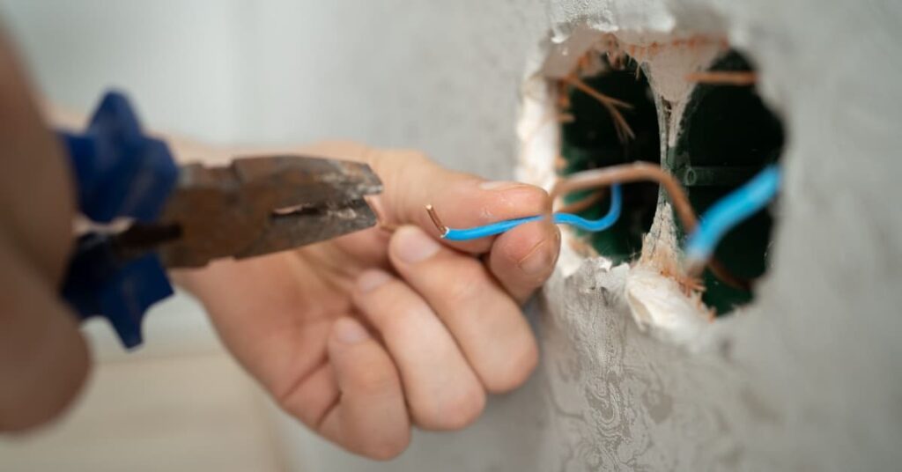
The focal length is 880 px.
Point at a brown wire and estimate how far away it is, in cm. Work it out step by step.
Pixel: (667, 184)
Edge pixels: (581, 172), (750, 283)
Size in the image = sqrt((750 - 581)**2 + (283 - 172)**2) = 202 px
True size ~ 4.5 cm
Distance from the camera = focal length * true size / size in the image = 880 * 4.5 / 202 = 19.6 cm
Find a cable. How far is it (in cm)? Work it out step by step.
Pixel: (537, 217)
Edge pixels: (439, 230), (618, 212)
Size in the image = sqrt((618 - 439)**2 + (230 - 212)**2) = 180 px
True size ~ 4.8 cm
Distance from the camera = focal length * true size / size in the image = 880 * 4.8 / 180 = 23.5 cm
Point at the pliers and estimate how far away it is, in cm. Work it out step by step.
Pixel: (190, 214)
Edge pixels: (82, 227), (380, 187)
Size in the image = sqrt((380 - 82)**2 + (227 - 187)**2) = 301 px
True size ~ 7.1 cm
Distance from the camera = focal length * true size / size in the image = 880 * 7.1 / 301 = 20.8 cm
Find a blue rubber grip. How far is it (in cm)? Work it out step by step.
Pixel: (107, 198)
Edge pixels: (116, 92), (121, 341)
Size in the image = sqrt((121 - 116)**2 + (341 - 92)**2) = 249 px
True size ~ 5.4 cm
Distance from the camera = focal length * true size / size in the image = 880 * 5.4 / 249 = 19.1 cm
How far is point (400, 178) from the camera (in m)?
0.270
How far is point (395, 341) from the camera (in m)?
0.264
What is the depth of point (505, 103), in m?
0.266
